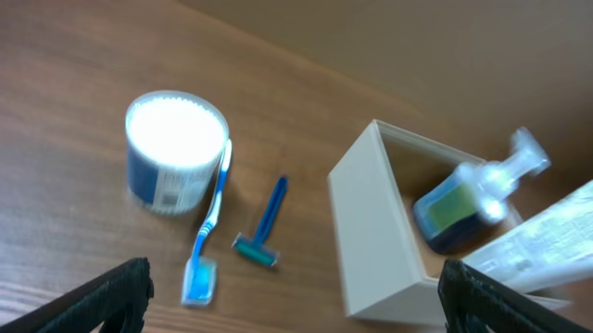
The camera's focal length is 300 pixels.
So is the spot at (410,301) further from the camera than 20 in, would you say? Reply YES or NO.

NO.

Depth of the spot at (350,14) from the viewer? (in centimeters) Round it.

55

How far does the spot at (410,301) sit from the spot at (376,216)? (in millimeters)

78

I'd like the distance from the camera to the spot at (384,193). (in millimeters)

289

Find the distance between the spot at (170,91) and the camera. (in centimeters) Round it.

39

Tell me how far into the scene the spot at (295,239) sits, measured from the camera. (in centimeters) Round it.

33

